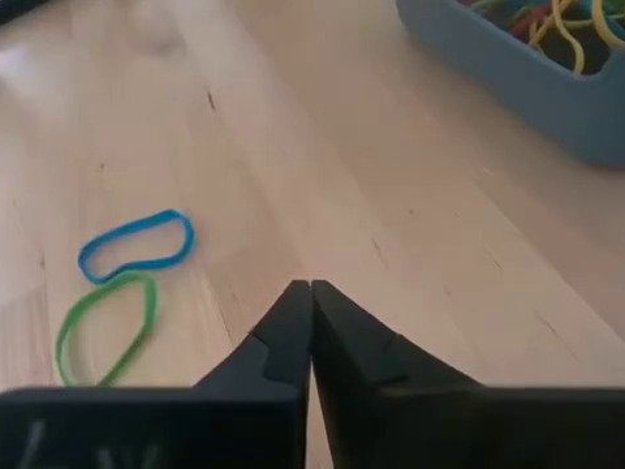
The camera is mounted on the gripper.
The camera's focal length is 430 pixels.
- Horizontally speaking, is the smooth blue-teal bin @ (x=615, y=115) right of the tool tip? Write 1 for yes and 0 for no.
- 1
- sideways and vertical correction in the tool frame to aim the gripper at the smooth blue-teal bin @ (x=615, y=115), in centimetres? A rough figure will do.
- Go 12 centimetres to the right and 4 centimetres up.
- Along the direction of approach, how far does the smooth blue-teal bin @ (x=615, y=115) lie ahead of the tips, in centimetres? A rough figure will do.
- Roughly 7 centimetres ahead of the tips.
